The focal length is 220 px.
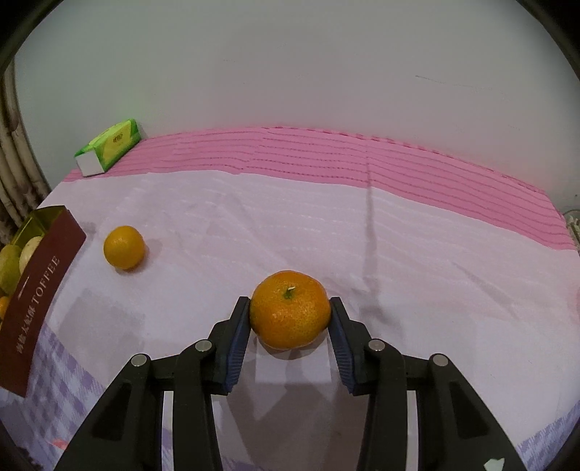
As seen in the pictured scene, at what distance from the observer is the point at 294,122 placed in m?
0.312

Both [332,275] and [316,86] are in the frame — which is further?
[316,86]

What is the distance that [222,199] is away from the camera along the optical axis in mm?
209

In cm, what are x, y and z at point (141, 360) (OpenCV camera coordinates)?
(-5.4, 4.2, 6.2)

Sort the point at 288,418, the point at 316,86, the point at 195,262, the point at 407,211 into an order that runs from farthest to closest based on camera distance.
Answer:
1. the point at 316,86
2. the point at 407,211
3. the point at 195,262
4. the point at 288,418

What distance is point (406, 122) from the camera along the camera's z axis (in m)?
0.265

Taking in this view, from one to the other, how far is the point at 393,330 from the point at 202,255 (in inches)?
5.72

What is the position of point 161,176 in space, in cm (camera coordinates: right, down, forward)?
(-16.8, -9.2, 25.1)

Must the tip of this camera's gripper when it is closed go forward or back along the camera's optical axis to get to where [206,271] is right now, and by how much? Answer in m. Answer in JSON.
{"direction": "forward", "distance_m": 0.026}

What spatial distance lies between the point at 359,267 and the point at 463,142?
31.4 cm

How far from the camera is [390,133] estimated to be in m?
0.286

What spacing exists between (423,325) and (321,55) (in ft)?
1.108

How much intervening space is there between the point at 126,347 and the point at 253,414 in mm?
96

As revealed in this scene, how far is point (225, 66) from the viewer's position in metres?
0.255

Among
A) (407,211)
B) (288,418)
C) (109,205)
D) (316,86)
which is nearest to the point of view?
(288,418)

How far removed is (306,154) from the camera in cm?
26.3

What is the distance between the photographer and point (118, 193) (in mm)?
238

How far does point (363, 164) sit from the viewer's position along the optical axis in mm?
246

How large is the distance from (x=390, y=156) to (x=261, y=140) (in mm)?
181

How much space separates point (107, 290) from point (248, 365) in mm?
138

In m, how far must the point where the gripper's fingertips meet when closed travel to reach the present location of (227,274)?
0.053

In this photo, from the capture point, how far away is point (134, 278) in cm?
15.0

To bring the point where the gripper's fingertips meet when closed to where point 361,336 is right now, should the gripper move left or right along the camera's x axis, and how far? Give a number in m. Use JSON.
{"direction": "right", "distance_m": 0.029}

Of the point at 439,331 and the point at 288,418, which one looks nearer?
the point at 288,418

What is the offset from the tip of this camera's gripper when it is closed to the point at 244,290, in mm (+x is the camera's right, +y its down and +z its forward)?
(-30, -7, 15)

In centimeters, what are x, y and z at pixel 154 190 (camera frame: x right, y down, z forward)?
(-16.3, -6.9, 23.1)

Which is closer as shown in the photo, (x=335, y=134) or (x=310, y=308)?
(x=310, y=308)
